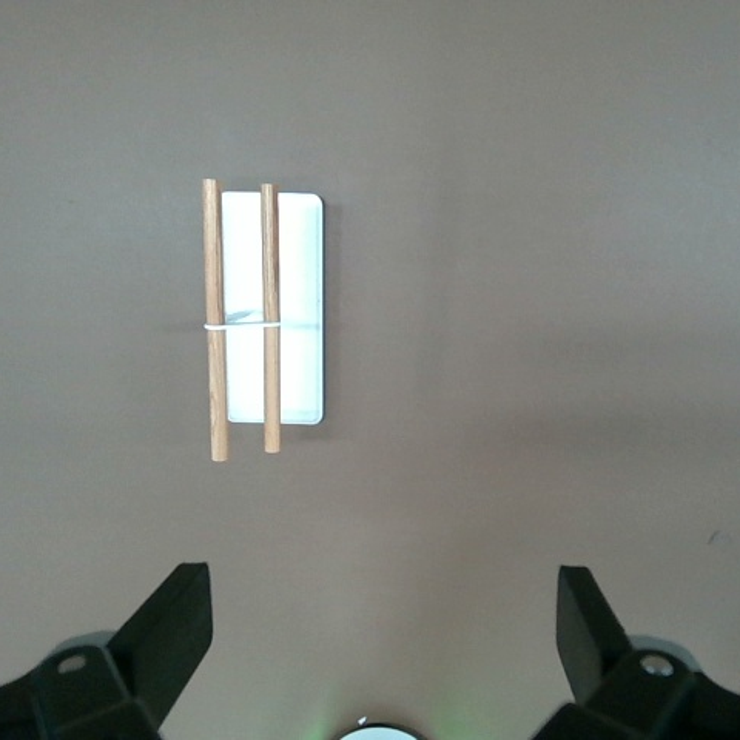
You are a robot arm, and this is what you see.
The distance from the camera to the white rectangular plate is 0.607 m.
